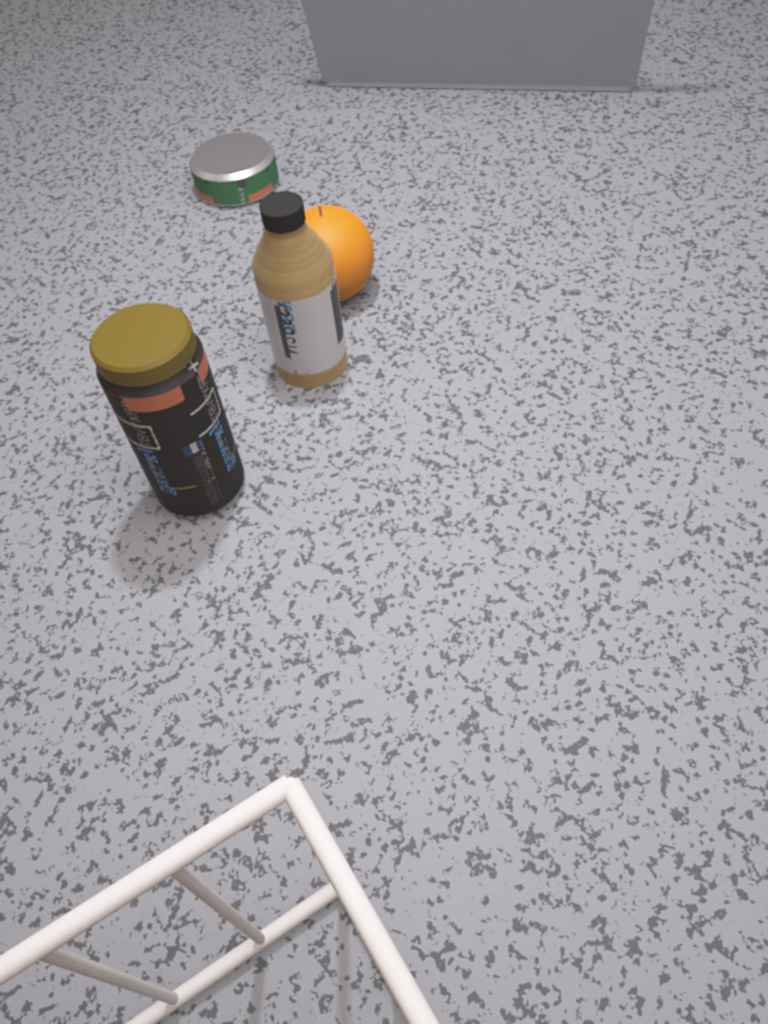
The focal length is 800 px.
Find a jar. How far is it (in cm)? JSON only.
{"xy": [168, 407], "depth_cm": 47.4}
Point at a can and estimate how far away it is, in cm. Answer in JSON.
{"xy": [234, 169], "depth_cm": 76.8}
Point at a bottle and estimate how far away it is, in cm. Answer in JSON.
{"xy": [298, 294], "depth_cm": 56.0}
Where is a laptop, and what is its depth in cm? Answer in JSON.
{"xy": [480, 43], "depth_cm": 83.4}
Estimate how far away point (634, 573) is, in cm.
51.2
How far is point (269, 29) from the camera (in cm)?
102.7
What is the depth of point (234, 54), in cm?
99.2
